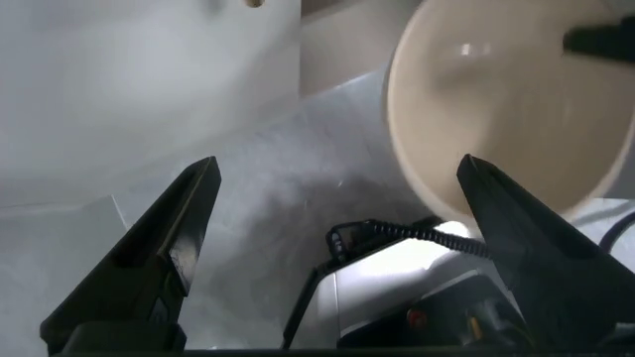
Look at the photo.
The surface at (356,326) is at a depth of 50.6cm.
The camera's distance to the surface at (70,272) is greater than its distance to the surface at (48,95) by 33.9cm.
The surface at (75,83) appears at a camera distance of 18.8cm.
